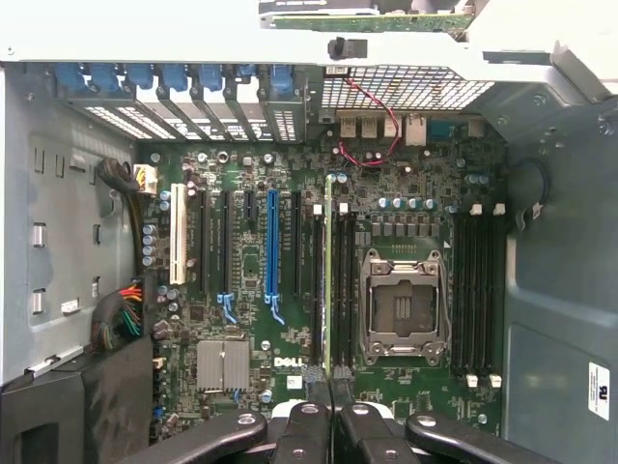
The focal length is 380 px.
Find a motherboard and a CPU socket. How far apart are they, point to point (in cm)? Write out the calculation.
Motherboard: at (294, 256), depth ≈ 33.2 cm
CPU socket: at (404, 308), depth ≈ 33.5 cm
Difference across the image ≈ 10.6 cm
Depth difference = 33.5 − 33.2 = 0.3 cm
Total distance = √(difference across the image² + depth difference²) = √(10.6² + 0.3²) = 10.6 cm
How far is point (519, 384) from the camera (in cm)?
31.4
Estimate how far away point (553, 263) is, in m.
0.276
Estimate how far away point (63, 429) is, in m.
0.211
